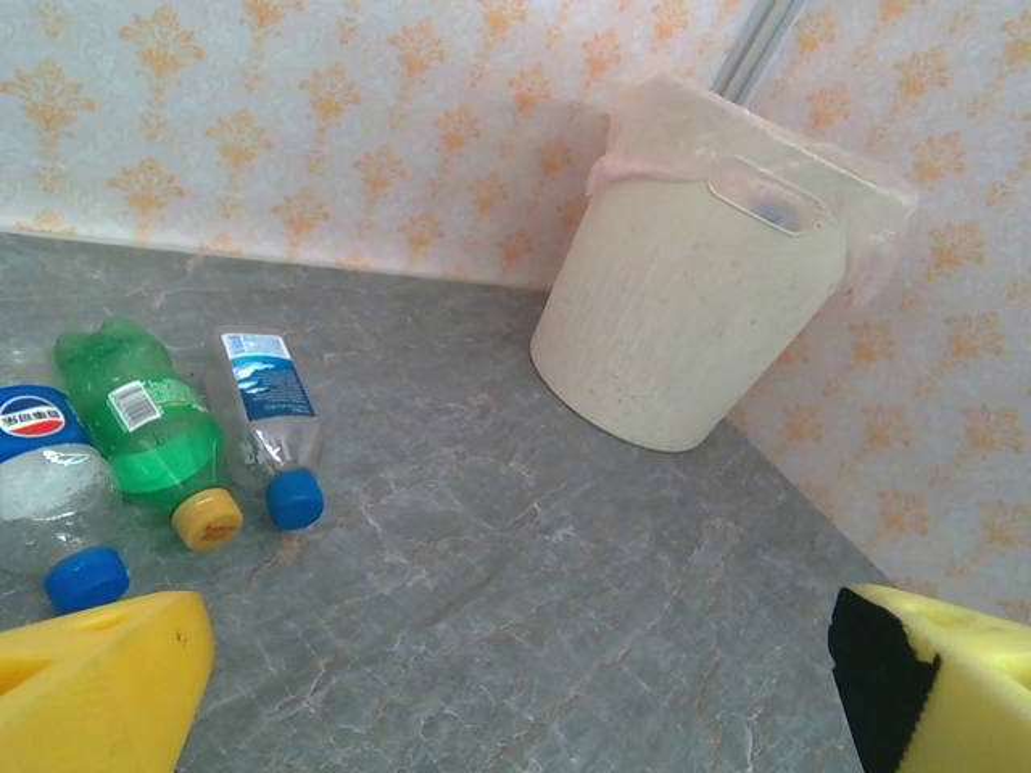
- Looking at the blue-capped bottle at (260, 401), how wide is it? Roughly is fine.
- 5cm.
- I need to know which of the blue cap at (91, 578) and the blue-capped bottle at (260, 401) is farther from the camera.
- The blue-capped bottle.
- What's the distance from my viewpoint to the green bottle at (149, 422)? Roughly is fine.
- 33cm.
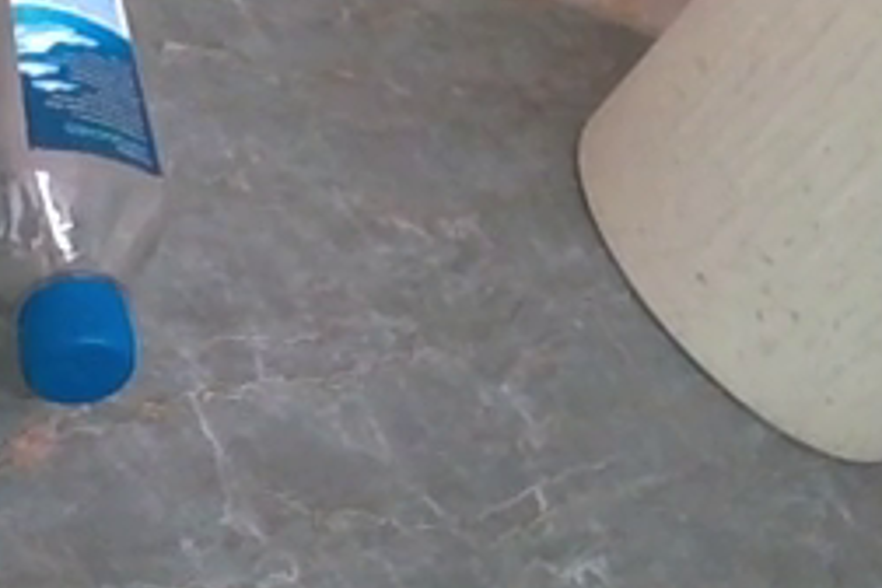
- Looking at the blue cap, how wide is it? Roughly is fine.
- 3cm.
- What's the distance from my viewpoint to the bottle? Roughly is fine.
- 37cm.
